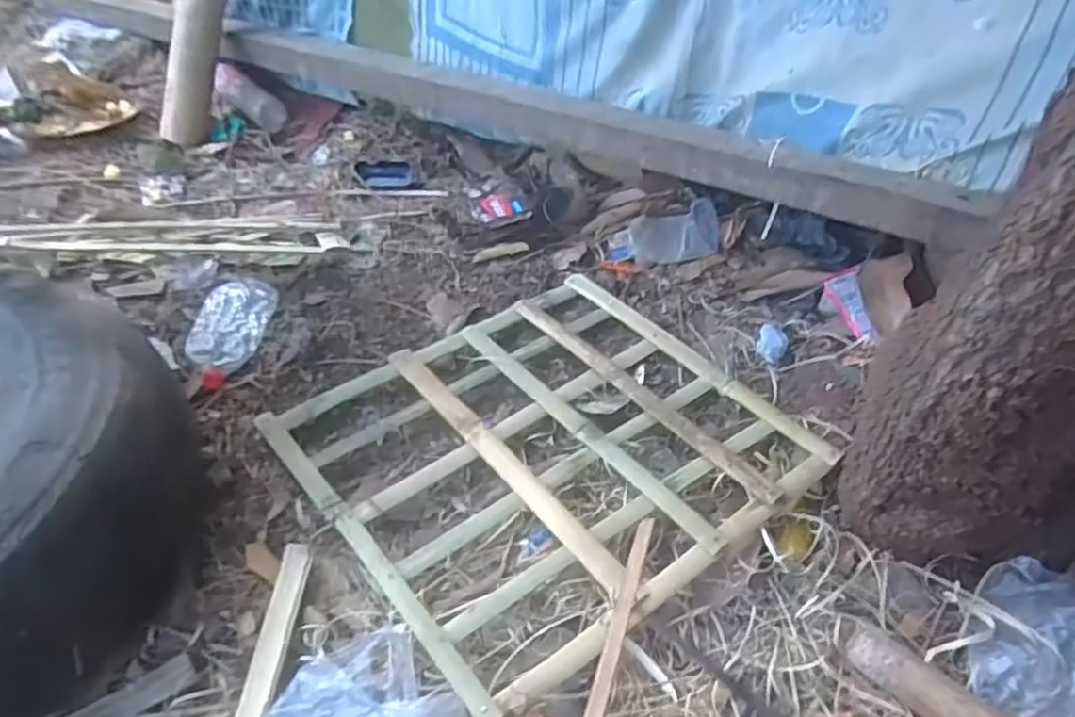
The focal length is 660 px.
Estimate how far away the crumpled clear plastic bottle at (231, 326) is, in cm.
94.9
